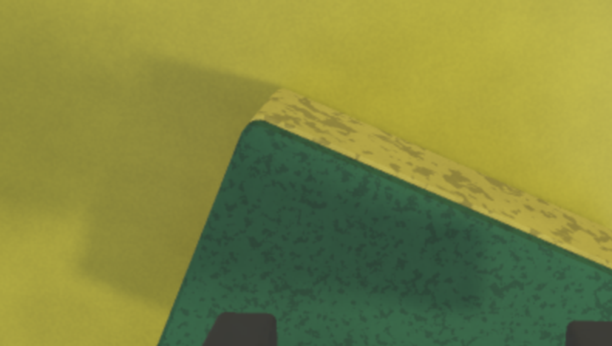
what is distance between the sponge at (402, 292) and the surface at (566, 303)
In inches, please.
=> 1.3 in
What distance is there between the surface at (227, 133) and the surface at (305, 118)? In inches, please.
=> 1.1 in
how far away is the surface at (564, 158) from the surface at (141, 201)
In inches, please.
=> 3.9 in
